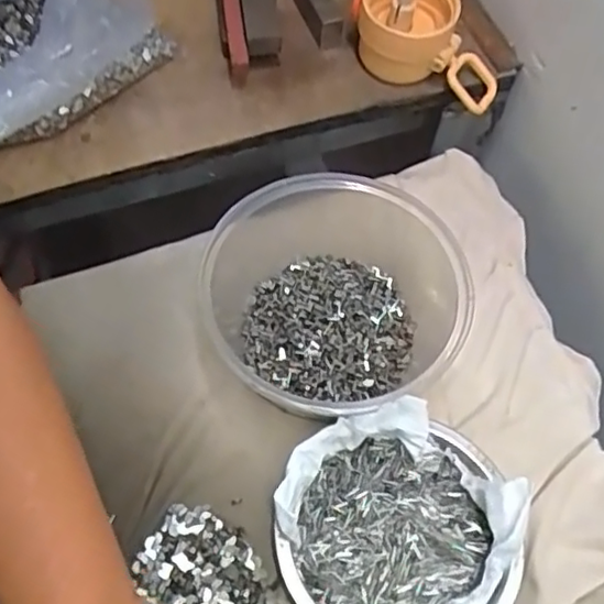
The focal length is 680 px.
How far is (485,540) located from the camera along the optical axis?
36.3 centimetres

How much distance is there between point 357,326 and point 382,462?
0.08m

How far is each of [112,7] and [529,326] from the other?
1.175 ft

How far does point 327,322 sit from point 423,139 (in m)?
0.22

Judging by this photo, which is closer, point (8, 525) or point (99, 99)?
point (8, 525)

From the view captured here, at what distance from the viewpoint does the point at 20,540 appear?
27.0 cm

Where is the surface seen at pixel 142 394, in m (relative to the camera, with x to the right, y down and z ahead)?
(-0.094, 0.054, 0.394)

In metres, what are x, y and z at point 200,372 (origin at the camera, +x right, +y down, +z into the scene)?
(-0.060, 0.042, 0.401)

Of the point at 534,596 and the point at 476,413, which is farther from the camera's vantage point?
the point at 476,413

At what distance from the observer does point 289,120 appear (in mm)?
464

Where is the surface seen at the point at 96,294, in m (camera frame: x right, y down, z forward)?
(-0.132, -0.005, 0.429)

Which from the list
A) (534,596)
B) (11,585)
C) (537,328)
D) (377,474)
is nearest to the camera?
(11,585)

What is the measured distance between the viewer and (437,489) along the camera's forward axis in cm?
37.3

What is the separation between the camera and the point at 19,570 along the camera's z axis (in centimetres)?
26.7

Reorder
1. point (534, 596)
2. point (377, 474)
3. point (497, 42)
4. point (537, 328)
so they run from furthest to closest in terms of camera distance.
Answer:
point (497, 42), point (537, 328), point (377, 474), point (534, 596)

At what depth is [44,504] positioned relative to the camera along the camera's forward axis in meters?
0.28

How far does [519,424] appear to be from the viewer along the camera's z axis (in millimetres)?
403

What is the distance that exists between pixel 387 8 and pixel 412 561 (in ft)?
1.17

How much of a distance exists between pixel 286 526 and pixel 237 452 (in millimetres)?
62

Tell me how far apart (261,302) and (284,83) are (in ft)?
0.53

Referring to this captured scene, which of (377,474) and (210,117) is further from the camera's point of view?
(210,117)

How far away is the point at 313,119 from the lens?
469 mm

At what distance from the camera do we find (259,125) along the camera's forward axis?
18.06 inches
